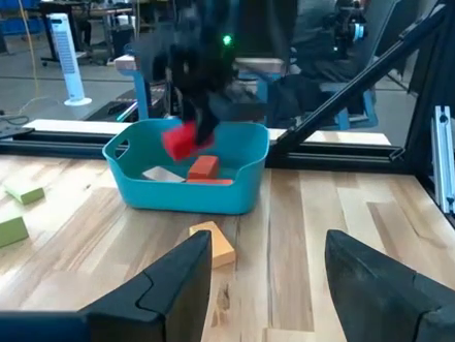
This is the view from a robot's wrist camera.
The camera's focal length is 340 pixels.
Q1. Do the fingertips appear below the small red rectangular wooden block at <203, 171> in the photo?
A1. Yes.

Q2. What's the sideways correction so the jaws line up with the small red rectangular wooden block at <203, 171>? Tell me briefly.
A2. 64 mm to the left, approximately.

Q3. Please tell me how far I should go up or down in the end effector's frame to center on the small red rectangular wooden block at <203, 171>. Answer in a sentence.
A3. It's 81 mm down.

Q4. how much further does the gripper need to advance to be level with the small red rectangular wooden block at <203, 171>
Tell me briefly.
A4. Around 354 mm to go.

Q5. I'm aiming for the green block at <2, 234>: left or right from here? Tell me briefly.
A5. Hmm, left.

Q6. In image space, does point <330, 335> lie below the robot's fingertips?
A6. Yes.

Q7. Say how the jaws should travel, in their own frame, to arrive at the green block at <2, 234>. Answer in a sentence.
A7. The gripper should go 276 mm to the left, 117 mm down and 231 mm forward.

